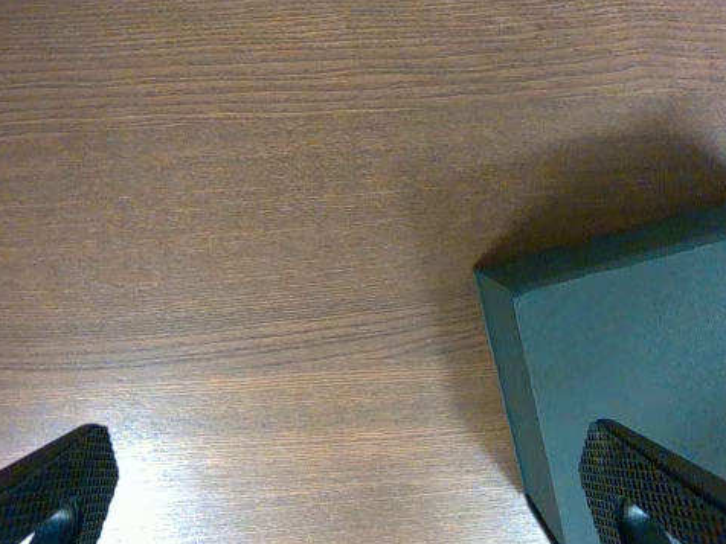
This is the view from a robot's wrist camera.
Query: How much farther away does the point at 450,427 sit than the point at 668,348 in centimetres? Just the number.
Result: 9.1
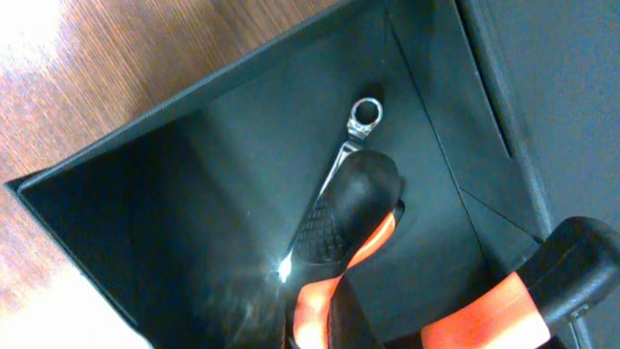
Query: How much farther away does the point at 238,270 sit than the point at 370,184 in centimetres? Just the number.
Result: 16.0
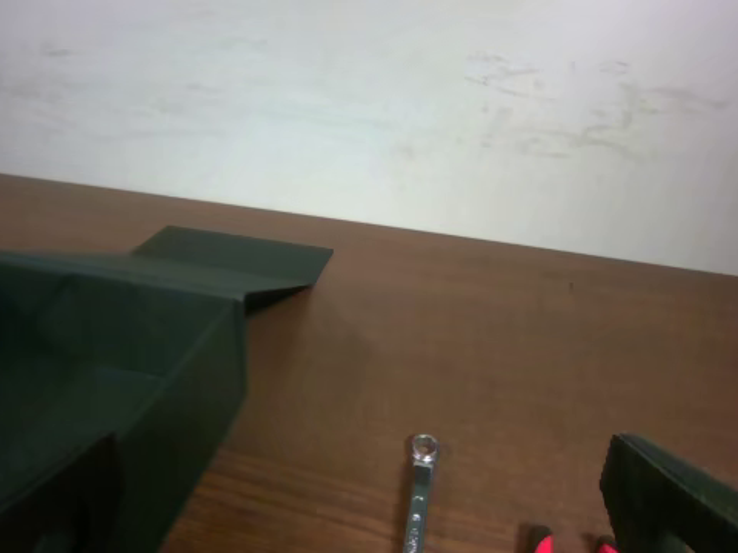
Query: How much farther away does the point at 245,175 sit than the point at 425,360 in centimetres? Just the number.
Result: 23.9
